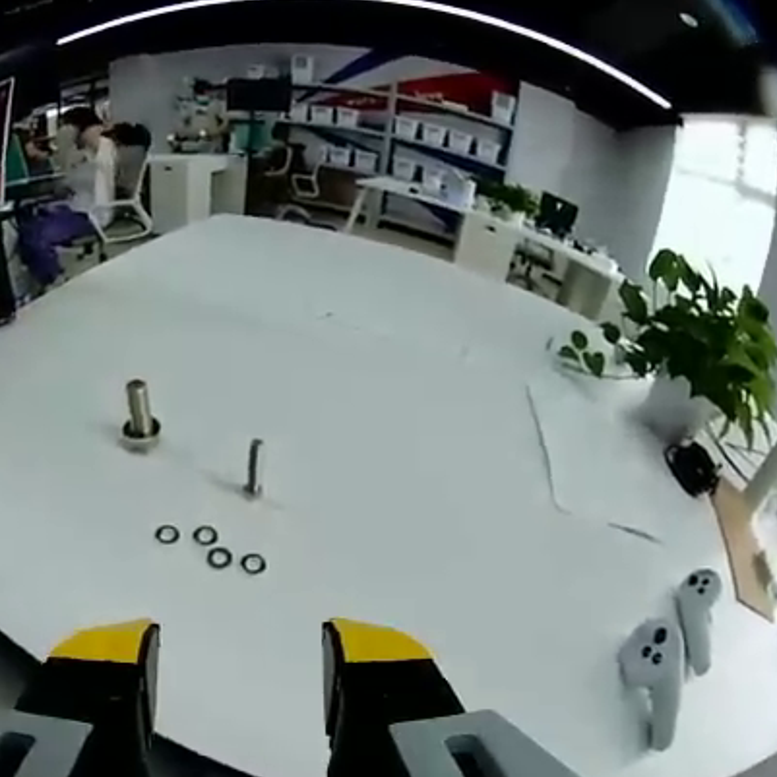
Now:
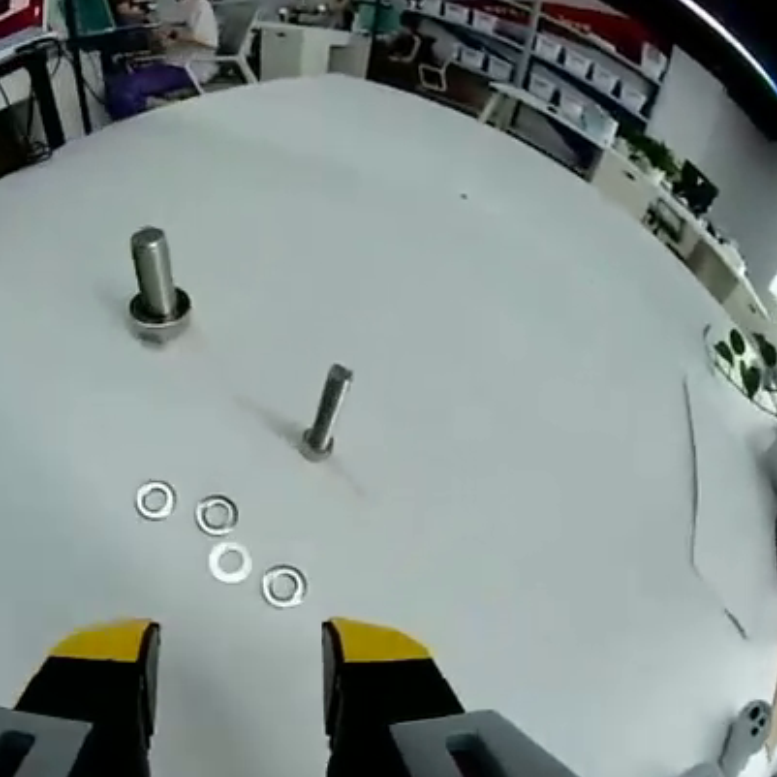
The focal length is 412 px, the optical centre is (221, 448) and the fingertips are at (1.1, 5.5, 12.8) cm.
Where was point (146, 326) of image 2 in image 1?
[134, 442]
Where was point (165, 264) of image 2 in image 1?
[146, 402]
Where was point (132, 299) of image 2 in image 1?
[123, 425]
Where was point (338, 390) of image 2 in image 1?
[257, 454]
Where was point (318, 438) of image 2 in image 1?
[252, 487]
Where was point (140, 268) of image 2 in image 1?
[132, 406]
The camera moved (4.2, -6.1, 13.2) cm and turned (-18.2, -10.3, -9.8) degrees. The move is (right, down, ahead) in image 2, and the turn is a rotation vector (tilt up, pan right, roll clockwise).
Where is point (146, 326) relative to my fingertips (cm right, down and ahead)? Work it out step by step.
In image 1: (134, 442)
Lens distortion: small
Corrected for the turn = (134, 442) rotated by (18.2, 10.3, 9.8) degrees = (221, 298)
Disparity in x = 221 - 146 = 75 px
Pixels from centre = 221 - 221 = 0 px
Depth = (focal length * move right - pixels from centre * move ahead) / disparity = (412 * 4.2 - 0 * 13.2) / 75 = (1730.4 - 0) / 75 = 1730.4 / 75 = 23.1 cm
Right of the camera ~ -4.4 cm
Down from the camera ~ -7.2 cm
Offset = (right, down, depth) - fingertips = (-4.4, -7.2, 23.1) - (1.1, 5.5, 12.8) = (-5.5, -12.7, 10.3) cm
Between the fingers? no
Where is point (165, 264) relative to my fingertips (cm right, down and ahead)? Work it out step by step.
In image 1: (146, 402)
Lens distortion: small
Corrected for the turn = (146, 402) rotated by (18.2, 10.3, 9.8) degrees = (239, 255)
Disparity in x = 239 - 165 = 74 px
Pixels from centre = 239 - 221 = 18 px
Depth = (focal length * move right - pixels from centre * move ahead) / disparity = (412 * 4.2 - 18 * 13.2) / 74 = (1730.4 - 237.6) / 74 = 1492.8 / 74 = 20.2 cm
Right of the camera ~ -3.0 cm
Down from the camera ~ -9.7 cm
Offset = (right, down, depth) - fingertips = (-3.0, -9.7, 20.2) - (1.1, 5.5, 12.8) = (-4.1, -15.2, 7.4) cm
Between the fingers? no
